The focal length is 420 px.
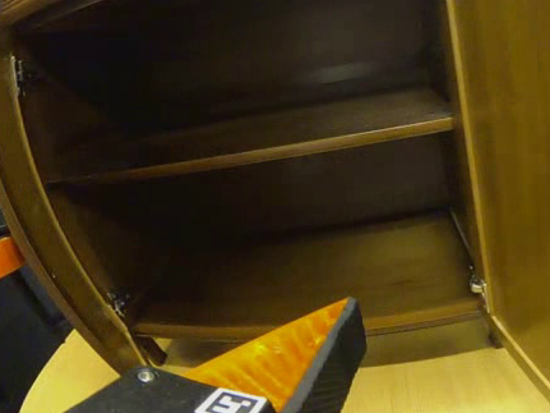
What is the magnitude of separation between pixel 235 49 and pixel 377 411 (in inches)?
26.33

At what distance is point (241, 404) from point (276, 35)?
2.249ft

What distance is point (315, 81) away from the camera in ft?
2.267

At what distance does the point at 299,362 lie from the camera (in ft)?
0.397

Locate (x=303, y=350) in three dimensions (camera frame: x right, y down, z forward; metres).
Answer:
(0.005, 0.053, 0.128)

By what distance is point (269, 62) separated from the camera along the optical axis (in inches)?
26.85

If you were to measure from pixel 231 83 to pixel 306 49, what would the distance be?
15.2 centimetres

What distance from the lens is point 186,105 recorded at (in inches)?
28.75

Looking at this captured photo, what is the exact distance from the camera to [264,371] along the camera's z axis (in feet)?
0.378

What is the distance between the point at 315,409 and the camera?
105 millimetres

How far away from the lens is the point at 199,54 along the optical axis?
0.688 metres

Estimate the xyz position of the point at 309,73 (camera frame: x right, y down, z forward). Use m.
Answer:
(0.052, -0.260, 0.686)

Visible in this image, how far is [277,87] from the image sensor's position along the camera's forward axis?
70.2cm

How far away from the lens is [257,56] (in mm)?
679

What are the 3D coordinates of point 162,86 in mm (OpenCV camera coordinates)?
(-223, -227, 718)
